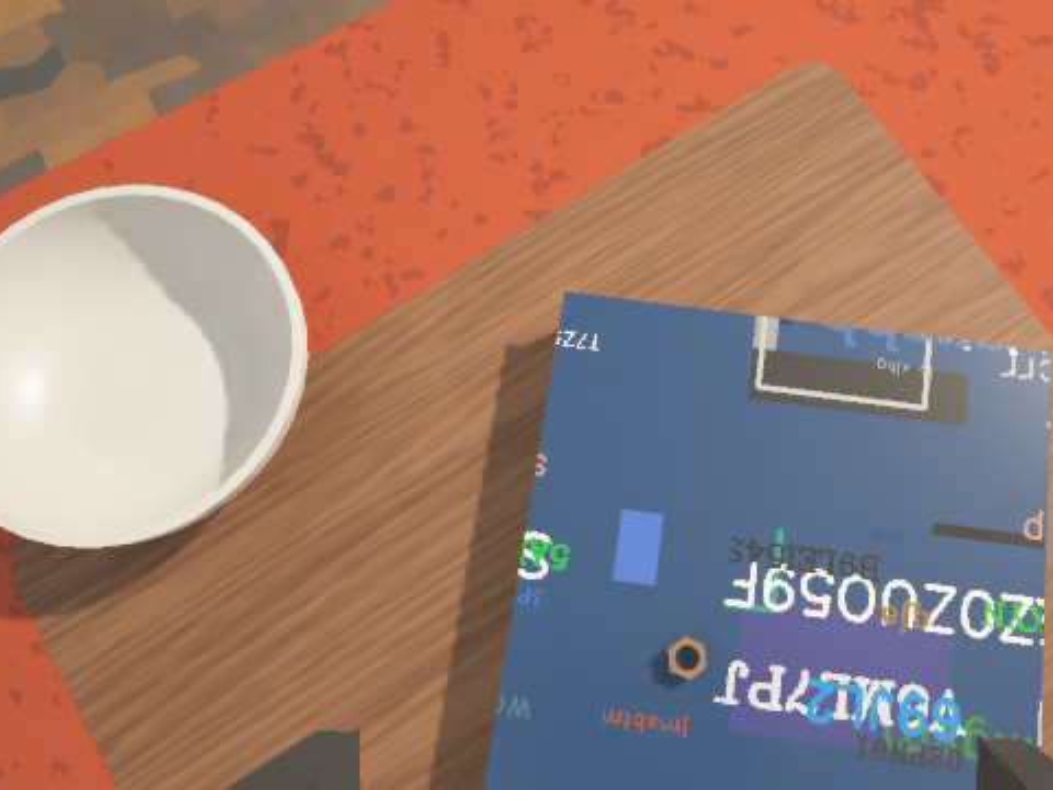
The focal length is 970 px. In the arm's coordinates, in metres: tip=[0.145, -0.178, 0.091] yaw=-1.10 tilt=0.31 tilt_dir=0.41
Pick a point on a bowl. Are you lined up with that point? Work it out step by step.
Bowl: at (121, 367)
Spot straight below the gripper: (659, 722)
Error right in the picture ~ -0.165 m
Error up in the picture ~ 0.100 m
Picture right, in the arm's axes = (cos(yaw), sin(yaw)) = (cos(-1.10), sin(-1.10)) = (0.454, -0.891)
Picture up, in the arm's axes = (-sin(yaw), cos(yaw)) = (0.891, 0.454)
Move = error right * picture right + error up * picture up = -0.165 * (0.454, -0.891) + 0.100 * (0.891, 0.454) = (0.014, 0.192) m
Goal = tip + move = (0.145, -0.178) + (0.014, 0.192) = (0.159, 0.014) m
Length of the move = sqrt(0.014**2 + 0.192**2) = 0.193 m
Lined up (within 0.02 m)? 0.193 >= 0.02, so no
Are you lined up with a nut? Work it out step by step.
Nut: at (700, 657)
Spot straight below the gripper: (659, 722)
Error right in the picture ~ 0.010 m
Error up in the picture ~ 0.016 m
Picture right, in the arm's axes = (cos(yaw), sin(yaw)) = (cos(-1.10), sin(-1.10)) = (0.454, -0.891)
Picture up, in the arm's axes = (-sin(yaw), cos(yaw)) = (0.891, 0.454)
Move = error right * picture right + error up * picture up = 0.010 * (0.454, -0.891) + 0.016 * (0.891, 0.454) = (0.019, -0.002) m
Goal = tip + move = (0.145, -0.178) + (0.019, -0.002) = (0.164, -0.180) m
Length of the move = sqrt(0.019**2 + (-0.002)**2) = 0.019 m
Lined up (within 0.02 m)? 0.019 < 0.02, so yes
